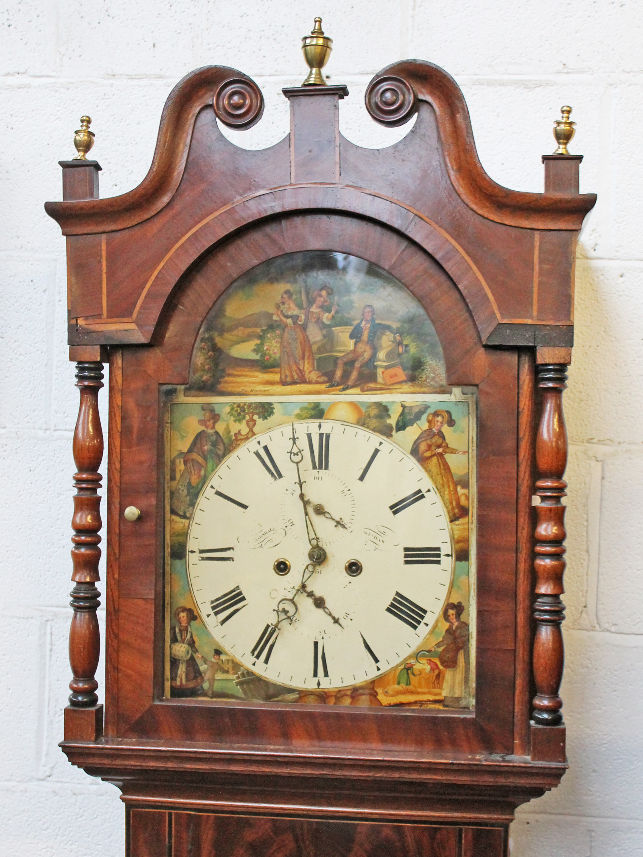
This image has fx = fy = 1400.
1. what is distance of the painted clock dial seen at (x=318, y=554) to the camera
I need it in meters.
approx. 1.533 m
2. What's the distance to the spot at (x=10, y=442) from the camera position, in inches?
approx. 73.2 in
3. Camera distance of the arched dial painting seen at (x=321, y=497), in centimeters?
approx. 153.9 cm
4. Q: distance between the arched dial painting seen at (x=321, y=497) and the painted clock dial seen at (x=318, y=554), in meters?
approx. 0.062 m
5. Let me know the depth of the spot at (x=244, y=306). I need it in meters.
approx. 1.556 m
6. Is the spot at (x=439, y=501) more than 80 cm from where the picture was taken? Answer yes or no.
yes
